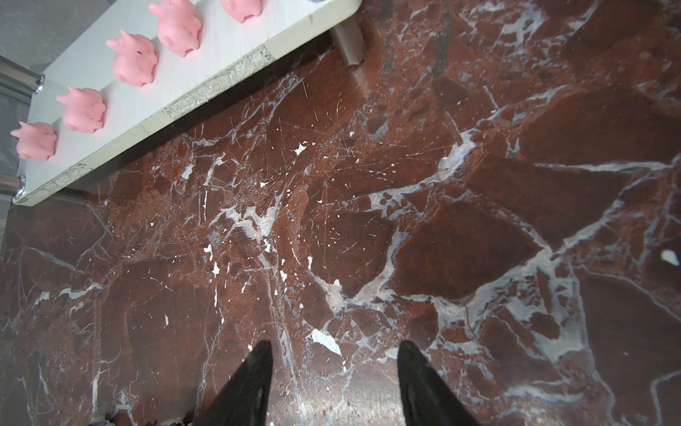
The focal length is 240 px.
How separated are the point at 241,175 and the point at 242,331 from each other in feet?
0.47

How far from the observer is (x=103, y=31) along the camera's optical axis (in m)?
0.30

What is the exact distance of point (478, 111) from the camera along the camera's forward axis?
17.2 centimetres

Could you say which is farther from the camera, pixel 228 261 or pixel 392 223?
pixel 228 261

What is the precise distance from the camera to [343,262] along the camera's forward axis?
19.2 centimetres

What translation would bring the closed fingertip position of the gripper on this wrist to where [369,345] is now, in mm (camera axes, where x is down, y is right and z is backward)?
(38, 28, -79)

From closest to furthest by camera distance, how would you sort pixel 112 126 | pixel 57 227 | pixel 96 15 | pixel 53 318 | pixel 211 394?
1. pixel 211 394
2. pixel 112 126
3. pixel 53 318
4. pixel 57 227
5. pixel 96 15

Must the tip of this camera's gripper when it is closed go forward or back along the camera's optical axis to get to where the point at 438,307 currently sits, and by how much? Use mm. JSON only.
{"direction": "forward", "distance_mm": 66}

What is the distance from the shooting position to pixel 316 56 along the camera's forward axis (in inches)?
9.44

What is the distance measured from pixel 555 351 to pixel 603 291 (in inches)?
1.57

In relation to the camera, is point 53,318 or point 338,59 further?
point 53,318

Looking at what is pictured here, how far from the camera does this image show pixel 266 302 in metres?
0.21

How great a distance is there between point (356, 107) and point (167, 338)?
29.2 cm

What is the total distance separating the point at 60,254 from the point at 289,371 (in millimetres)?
446

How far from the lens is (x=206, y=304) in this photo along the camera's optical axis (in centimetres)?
24.1

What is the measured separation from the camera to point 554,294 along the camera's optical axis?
0.452 ft

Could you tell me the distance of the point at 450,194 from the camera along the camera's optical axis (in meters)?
0.17

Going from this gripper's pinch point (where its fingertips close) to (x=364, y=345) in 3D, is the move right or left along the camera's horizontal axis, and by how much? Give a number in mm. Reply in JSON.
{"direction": "right", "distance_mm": 24}

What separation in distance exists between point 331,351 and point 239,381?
126 millimetres

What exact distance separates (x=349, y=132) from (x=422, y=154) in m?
0.07

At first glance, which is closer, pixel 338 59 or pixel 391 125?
pixel 391 125

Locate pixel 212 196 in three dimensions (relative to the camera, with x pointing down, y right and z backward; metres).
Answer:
(-0.019, -0.131, -0.265)

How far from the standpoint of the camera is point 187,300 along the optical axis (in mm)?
253

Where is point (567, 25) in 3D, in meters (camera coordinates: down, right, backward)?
(-0.117, 0.157, -0.159)

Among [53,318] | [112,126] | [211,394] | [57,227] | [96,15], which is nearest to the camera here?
[211,394]

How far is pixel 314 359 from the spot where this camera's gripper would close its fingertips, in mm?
109

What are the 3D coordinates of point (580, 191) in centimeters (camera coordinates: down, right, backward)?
(-1.3, 14.7, -14.2)
